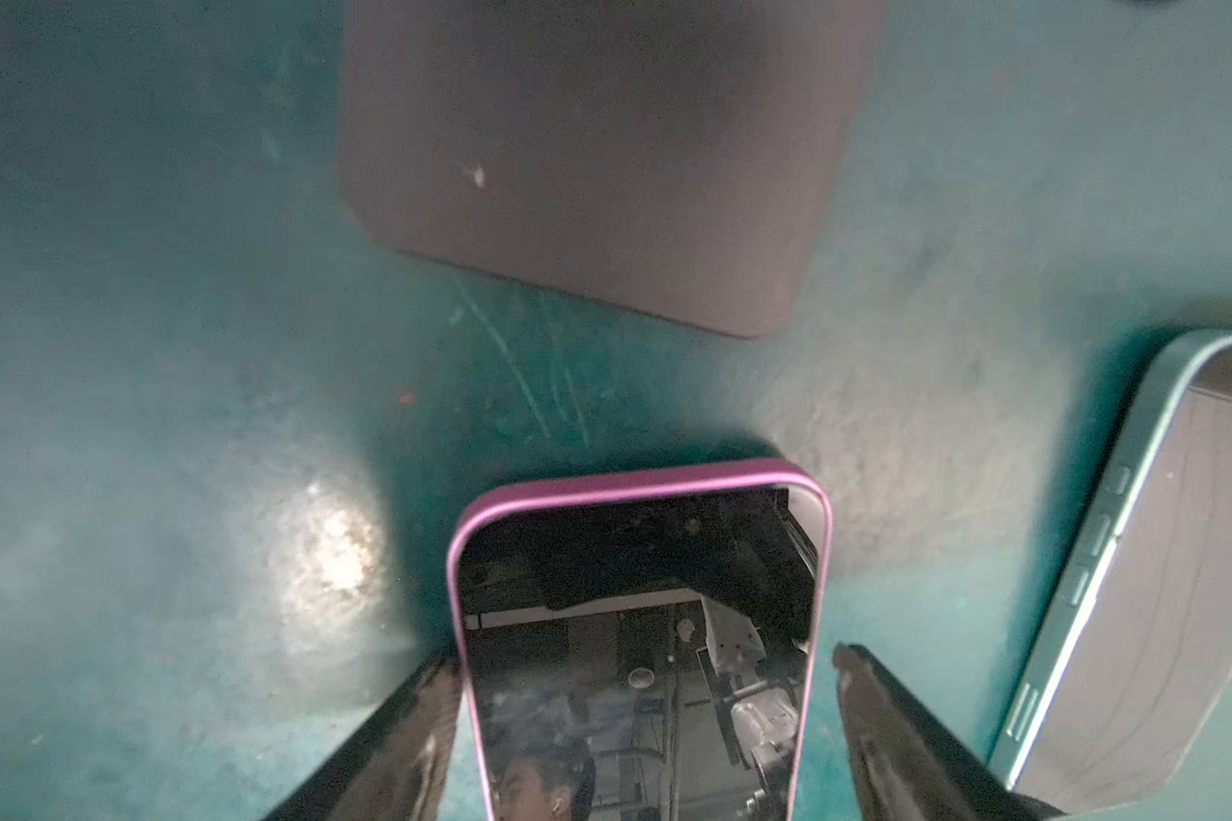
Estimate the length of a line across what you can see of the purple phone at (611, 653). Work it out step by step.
True size ≈ 7.2 cm
Endpoints: (459, 653), (813, 653)
Size in pixels = 813 − 459 = 354 px
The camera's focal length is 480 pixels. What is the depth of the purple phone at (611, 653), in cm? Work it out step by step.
Distance = focal length × true size / size in pixels = 480 × 7.2 / 354 = 9.8 cm
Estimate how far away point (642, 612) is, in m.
0.09
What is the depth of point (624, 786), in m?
0.10
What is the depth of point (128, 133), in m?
0.06
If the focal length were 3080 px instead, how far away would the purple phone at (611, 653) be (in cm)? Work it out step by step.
Distance = focal length × true size / size in pixels = 3080 × 7.2 / 354 = 62.6 cm
